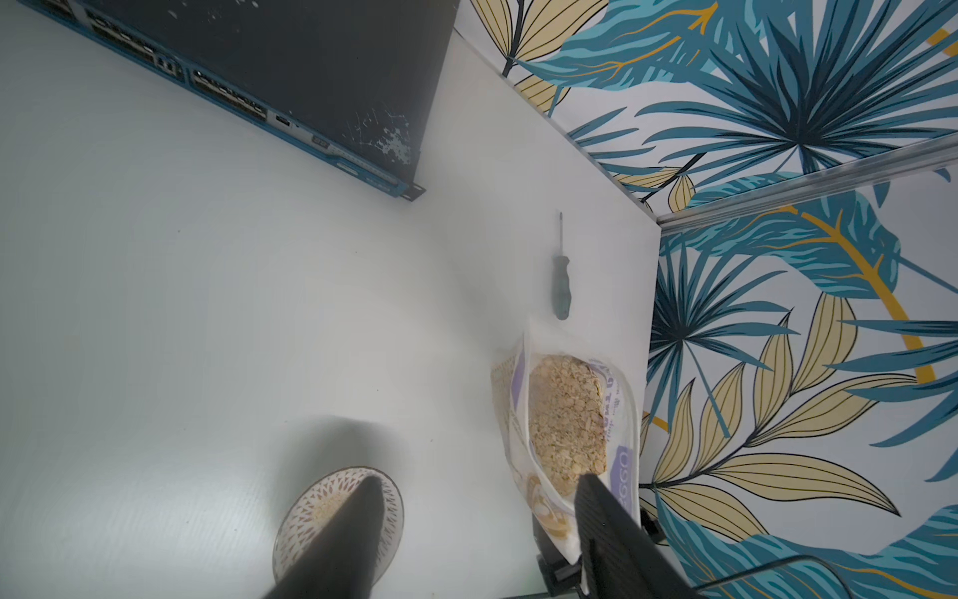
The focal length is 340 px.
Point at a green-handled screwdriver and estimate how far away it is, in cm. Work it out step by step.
Position in the image: (560, 260)
Edge pixels: (561, 212), (561, 320)
Size in pixels = 320 - 212 = 108 px
Actual size ≈ 18.5 cm
Depth = focal length · actual size / size in pixels = 340 · 18.5 / 108 = 58.2 cm
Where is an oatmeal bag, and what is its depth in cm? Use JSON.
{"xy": [537, 394], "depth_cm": 19.4}
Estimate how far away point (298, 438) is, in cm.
34.3
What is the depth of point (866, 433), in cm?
48.6
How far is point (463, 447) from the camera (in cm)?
45.3
